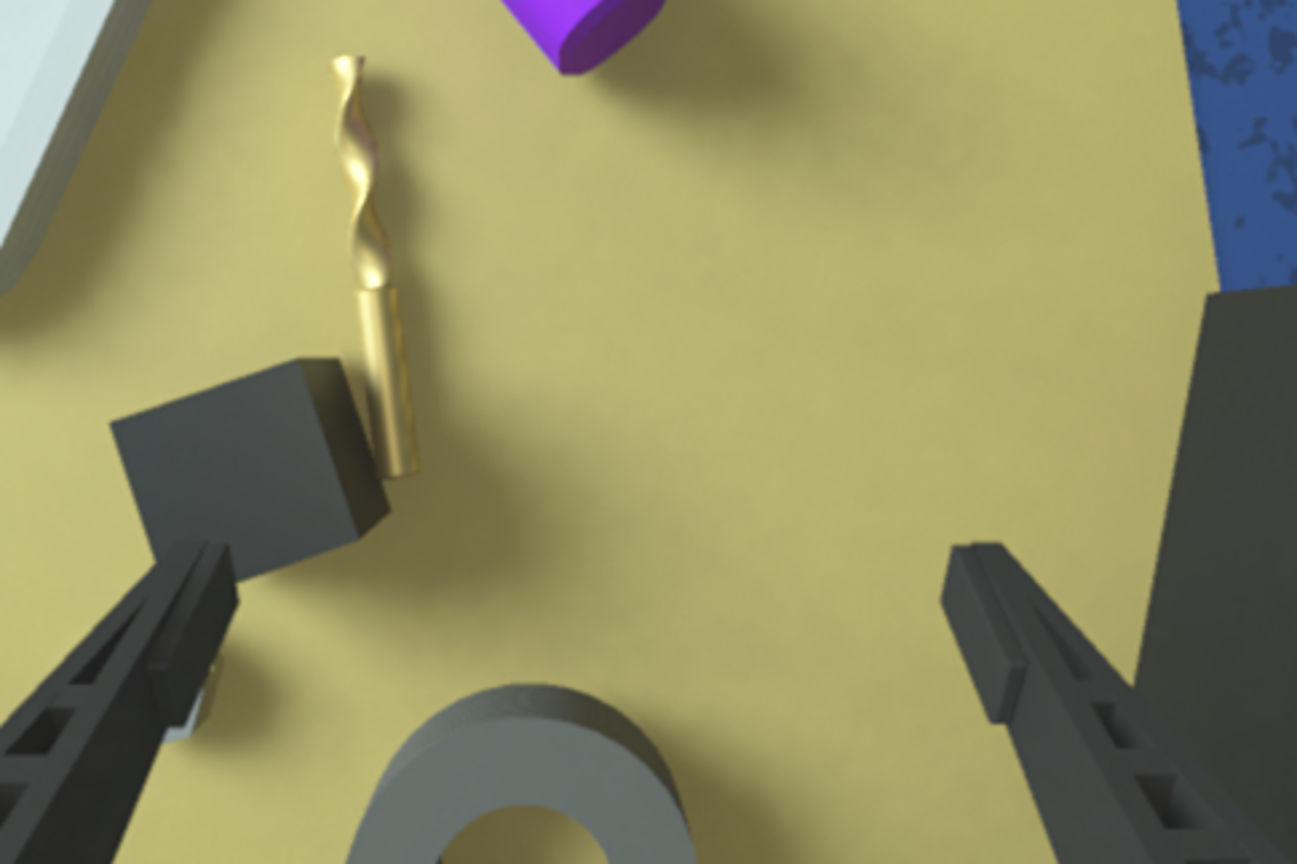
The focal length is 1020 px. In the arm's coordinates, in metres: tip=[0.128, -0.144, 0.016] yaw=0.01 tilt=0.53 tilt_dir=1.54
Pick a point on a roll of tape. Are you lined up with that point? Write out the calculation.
Roll of tape: at (522, 766)
Where the gripper would land: (584, 486)
Gap right in the image ≈ -0.010 m
Gap up in the image ≈ -0.046 m
Image right, in the arm's axes = (cos(yaw), sin(yaw)) = (cos(0.01), sin(0.01)) = (1.000, 0.010)
Image up, in the arm's axes = (-sin(yaw), cos(yaw)) = (-0.010, 1.000)
Move = gap right × image right + gap up × image up = -0.010 × (1.000, 0.010) + (-0.046) × (-0.010, 1.000) = (-0.010, -0.046) m
Goal = tip + move = (0.128, -0.144) + (-0.010, -0.046) = (0.118, -0.190) m
Length of the move = √((-0.010)² + (-0.046)²) = 0.047 m
Lined up (within 0.02 m)? 0.047 ≥ 0.02, so no
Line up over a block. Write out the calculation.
Block: at (255, 466)
Where the gripper would land: (584, 486)
Gap right in the image ≈ -0.053 m
Gap up in the image ≈ 0.007 m
Image right, in the arm's axes = (cos(yaw), sin(yaw)) = (cos(0.01), sin(0.01)) = (1.000, 0.010)
Image up, in the arm's axes = (-sin(yaw), cos(yaw)) = (-0.010, 1.000)
Move = gap right × image right + gap up × image up = -0.053 × (1.000, 0.010) + 0.007 × (-0.010, 1.000) = (-0.053, 0.006) m
Goal = tip + move = (0.128, -0.144) + (-0.053, 0.006) = (0.075, -0.138) m
Length of the move = √((-0.053)² + 0.006²) = 0.053 m
Already lined up (within 0.02 m)? 0.053 ≥ 0.02, so no
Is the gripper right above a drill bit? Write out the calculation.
Drill bit: at (373, 284)
Where the gripper would land: (584, 486)
Gap right in the image ≈ -0.041 m
Gap up in the image ≈ 0.037 m
Image right, in the arm's axes = (cos(yaw), sin(yaw)) = (cos(0.01), sin(0.01)) = (1.000, 0.010)
Image up, in the arm's axes = (-sin(yaw), cos(yaw)) = (-0.010, 1.000)
Move = gap right × image right + gap up × image up = -0.041 × (1.000, 0.010) + 0.037 × (-0.010, 1.000) = (-0.041, 0.037) m
Goal = tip + move = (0.128, -0.144) + (-0.041, 0.037) = (0.087, -0.107) m
Length of the move = √((-0.041)² + 0.037²) = 0.055 m
Lined up (within 0.02 m)? 0.055 ≥ 0.02, so no
